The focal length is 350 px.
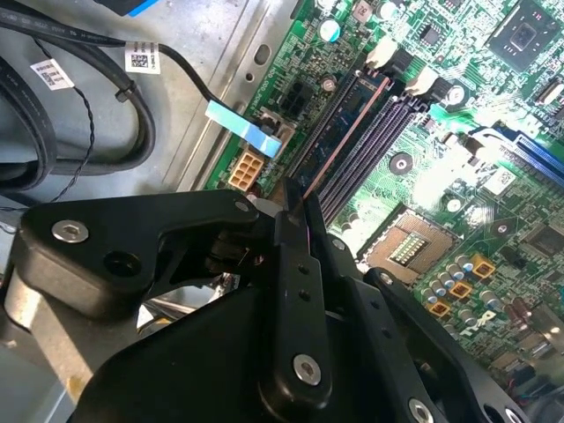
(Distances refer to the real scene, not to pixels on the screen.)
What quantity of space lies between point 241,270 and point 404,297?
52 millimetres

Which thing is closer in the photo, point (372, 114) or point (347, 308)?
point (347, 308)

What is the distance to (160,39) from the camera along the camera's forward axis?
0.531 feet

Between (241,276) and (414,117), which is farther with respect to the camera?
(414,117)

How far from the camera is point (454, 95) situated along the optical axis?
0.520ft

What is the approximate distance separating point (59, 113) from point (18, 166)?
0.108 feet

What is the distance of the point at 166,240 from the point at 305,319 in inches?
1.52

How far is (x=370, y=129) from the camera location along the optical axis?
162 millimetres

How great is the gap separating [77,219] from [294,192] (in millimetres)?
89

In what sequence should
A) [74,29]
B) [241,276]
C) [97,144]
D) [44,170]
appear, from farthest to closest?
[97,144], [44,170], [74,29], [241,276]

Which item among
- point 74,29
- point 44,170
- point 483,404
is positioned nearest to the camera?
point 483,404

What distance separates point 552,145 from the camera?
0.172 meters

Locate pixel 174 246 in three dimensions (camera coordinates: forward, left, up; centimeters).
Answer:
(9.1, 2.8, -0.9)

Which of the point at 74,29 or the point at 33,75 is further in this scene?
the point at 33,75

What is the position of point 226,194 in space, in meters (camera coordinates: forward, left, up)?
(0.112, 0.018, 0.005)

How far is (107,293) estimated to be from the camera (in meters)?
0.063

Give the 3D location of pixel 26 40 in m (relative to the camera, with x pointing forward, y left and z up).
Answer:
(0.155, 0.115, 0.077)

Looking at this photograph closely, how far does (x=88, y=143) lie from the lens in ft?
0.607

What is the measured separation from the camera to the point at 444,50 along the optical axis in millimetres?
151

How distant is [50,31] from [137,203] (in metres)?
0.096

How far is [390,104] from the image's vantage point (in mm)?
156

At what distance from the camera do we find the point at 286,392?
0.058m

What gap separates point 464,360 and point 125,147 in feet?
0.588
